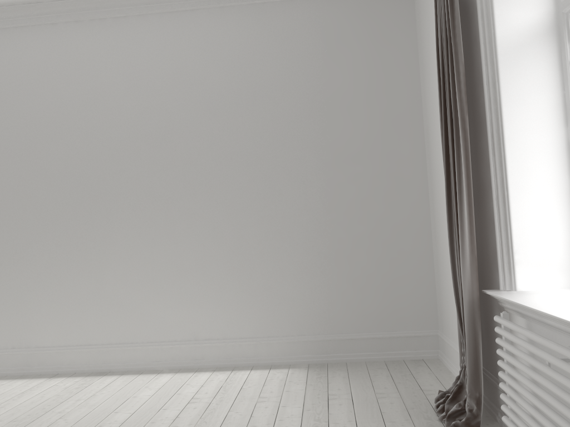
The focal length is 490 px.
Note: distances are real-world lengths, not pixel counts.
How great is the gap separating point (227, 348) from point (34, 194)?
2.04 meters

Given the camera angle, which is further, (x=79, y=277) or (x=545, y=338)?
(x=79, y=277)

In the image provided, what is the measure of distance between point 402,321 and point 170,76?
269cm

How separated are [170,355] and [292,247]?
1.30 meters

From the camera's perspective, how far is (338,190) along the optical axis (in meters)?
3.87

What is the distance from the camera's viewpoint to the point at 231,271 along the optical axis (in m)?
3.91

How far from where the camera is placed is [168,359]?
3.91m

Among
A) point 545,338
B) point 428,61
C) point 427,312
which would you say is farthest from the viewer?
point 427,312

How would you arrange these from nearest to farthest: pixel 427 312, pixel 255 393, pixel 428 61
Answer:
pixel 255 393 → pixel 428 61 → pixel 427 312

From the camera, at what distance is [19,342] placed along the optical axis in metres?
4.03

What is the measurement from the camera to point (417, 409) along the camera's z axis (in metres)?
2.71

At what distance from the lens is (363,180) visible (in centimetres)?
386

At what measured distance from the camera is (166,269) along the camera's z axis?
396 centimetres

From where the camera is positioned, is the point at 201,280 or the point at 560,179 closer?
the point at 560,179

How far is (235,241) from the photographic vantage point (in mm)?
3919

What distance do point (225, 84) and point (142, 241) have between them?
1434mm

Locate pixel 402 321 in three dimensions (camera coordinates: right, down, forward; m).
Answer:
(0.90, 0.83, 3.79)

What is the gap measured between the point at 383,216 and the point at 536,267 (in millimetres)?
1646

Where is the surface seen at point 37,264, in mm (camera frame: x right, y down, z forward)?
(-2031, 422, 4042)

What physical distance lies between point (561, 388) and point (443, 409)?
1.13m

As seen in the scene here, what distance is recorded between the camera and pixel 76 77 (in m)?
4.08

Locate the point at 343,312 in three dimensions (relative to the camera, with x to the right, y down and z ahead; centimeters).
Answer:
(46, 77, 383)

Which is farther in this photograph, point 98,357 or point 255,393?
point 98,357
